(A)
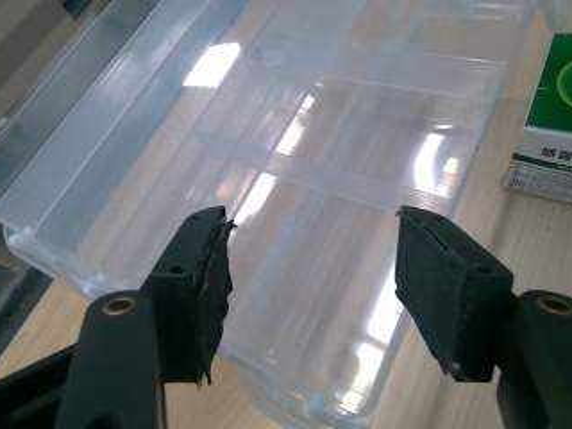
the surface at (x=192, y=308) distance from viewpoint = 0.072 m
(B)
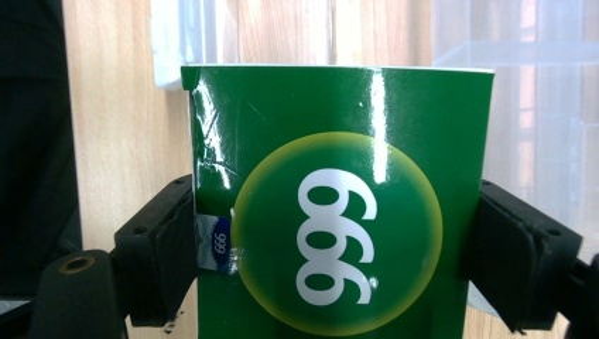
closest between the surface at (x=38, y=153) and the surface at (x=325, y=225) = the surface at (x=325, y=225)
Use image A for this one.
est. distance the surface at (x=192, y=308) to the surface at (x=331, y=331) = 0.244 m
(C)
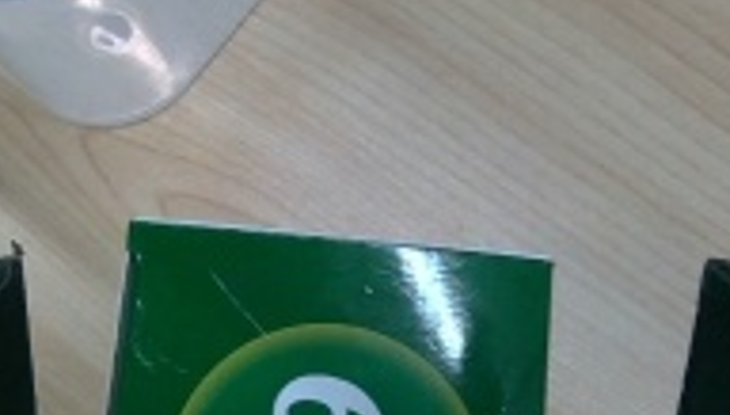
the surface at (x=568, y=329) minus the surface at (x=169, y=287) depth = 0.084 m
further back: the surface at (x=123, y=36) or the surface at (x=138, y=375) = the surface at (x=123, y=36)
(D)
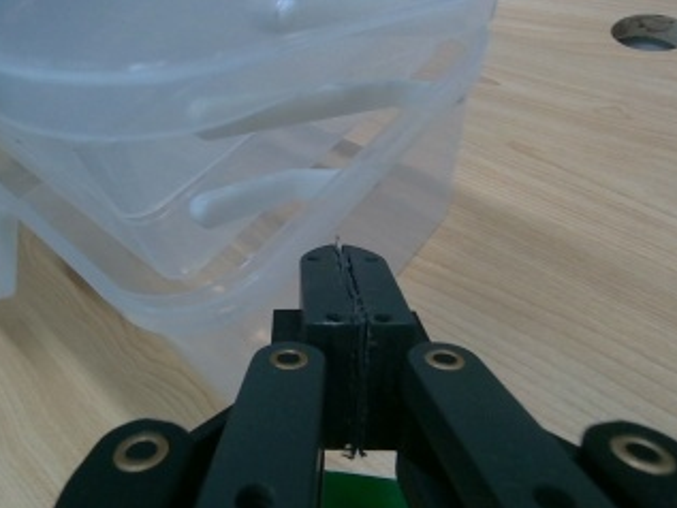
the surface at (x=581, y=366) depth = 0.209 m
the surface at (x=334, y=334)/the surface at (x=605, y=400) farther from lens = the surface at (x=605, y=400)
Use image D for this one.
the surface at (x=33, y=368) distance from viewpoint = 0.231 m
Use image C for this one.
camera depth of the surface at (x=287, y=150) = 0.226 m
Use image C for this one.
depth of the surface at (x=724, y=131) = 0.237 m
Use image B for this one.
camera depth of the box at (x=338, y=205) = 0.078 m
